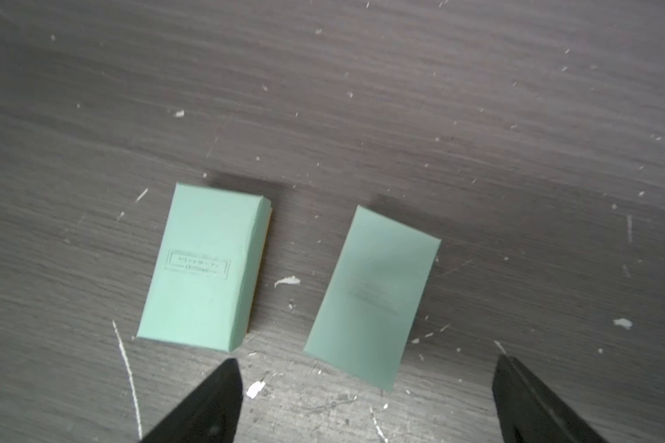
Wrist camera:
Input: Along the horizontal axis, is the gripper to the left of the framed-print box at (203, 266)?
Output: No
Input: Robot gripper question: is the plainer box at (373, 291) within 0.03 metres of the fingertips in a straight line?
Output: No
